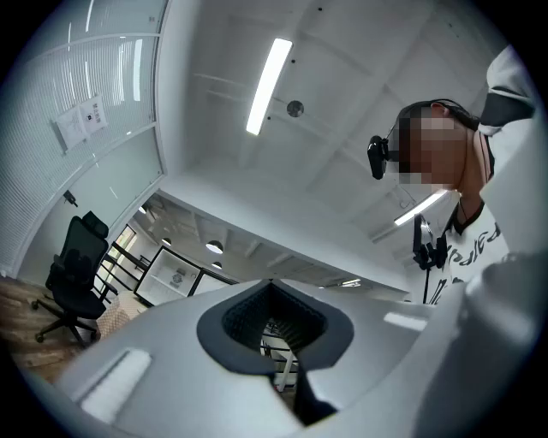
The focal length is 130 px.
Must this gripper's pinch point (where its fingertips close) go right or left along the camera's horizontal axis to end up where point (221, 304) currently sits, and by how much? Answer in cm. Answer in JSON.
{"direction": "left", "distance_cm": 3.8}

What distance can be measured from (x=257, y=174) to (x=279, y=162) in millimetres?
593

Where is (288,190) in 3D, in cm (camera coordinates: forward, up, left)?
(303.1, 64.8, -39.0)

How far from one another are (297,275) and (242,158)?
5.333 m

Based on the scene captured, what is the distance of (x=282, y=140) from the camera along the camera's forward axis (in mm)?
2318

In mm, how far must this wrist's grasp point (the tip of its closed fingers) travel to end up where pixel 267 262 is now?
6151

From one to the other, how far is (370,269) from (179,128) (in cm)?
508.5

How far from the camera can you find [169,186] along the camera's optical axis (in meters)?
1.933

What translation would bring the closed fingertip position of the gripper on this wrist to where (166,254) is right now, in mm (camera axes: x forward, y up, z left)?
(774, -259, 897)

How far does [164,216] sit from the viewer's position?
4216 mm

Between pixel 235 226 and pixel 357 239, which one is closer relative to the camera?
pixel 235 226

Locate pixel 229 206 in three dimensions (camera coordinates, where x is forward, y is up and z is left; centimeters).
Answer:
(221.3, 19.1, 77.0)

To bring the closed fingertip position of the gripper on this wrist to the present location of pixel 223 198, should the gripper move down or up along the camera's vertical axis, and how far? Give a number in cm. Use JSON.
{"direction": "up", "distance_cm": 40.9}

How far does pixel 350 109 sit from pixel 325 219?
2.354m

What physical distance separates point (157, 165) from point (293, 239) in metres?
2.658

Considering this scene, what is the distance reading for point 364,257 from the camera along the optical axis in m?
2.898

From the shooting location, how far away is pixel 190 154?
2.249 meters

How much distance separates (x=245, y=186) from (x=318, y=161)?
161.2cm

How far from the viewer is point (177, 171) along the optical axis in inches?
82.69

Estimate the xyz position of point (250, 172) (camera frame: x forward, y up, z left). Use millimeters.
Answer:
(2900, 1054, 517)

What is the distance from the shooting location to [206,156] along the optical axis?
2.653m

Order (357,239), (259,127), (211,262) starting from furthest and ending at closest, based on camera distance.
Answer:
(211,262) → (357,239) → (259,127)

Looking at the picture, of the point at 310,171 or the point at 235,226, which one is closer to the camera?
the point at 235,226

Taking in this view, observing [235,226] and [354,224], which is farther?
[354,224]

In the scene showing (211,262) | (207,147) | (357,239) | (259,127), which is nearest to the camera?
(259,127)

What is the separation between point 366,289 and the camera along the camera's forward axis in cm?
437.0

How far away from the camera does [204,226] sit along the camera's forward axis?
484.9 cm
